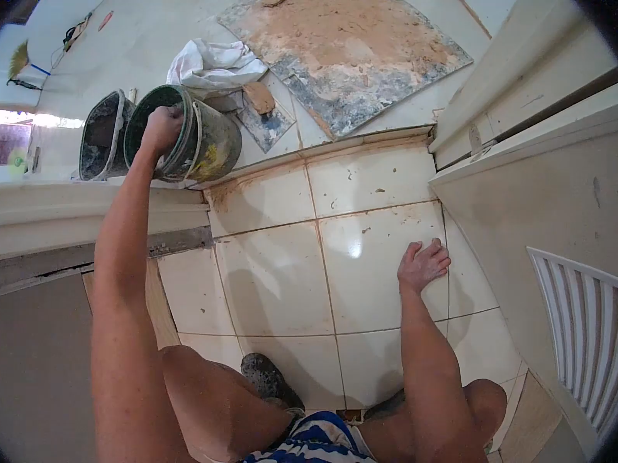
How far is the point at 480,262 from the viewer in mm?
459

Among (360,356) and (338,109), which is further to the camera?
(360,356)

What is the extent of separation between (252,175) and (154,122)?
11.34 inches

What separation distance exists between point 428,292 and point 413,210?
0.20 meters

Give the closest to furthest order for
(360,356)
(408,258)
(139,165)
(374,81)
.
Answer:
(139,165) < (374,81) < (408,258) < (360,356)

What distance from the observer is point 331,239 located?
55.9cm

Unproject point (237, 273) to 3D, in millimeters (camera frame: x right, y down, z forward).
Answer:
(-195, 115, 624)

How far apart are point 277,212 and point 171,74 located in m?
0.41

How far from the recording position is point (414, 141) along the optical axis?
47.8 centimetres

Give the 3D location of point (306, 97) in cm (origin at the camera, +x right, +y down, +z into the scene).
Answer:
(-0.2, -28.4, 44.7)

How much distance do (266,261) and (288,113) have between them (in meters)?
0.36

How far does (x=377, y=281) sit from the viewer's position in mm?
544

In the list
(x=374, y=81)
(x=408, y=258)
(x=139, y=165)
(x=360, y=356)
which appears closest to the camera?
(x=139, y=165)

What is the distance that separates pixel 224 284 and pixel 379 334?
1.470 ft

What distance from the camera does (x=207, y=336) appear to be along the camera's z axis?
0.66 meters

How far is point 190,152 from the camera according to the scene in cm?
34.9

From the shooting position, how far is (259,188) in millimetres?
577

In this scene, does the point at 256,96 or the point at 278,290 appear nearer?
the point at 256,96

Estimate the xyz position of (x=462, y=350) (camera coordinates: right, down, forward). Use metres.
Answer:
(0.412, 0.310, 0.477)

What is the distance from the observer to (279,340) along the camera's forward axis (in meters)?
0.62

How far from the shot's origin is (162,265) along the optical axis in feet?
2.22

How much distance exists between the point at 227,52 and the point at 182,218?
44.9cm
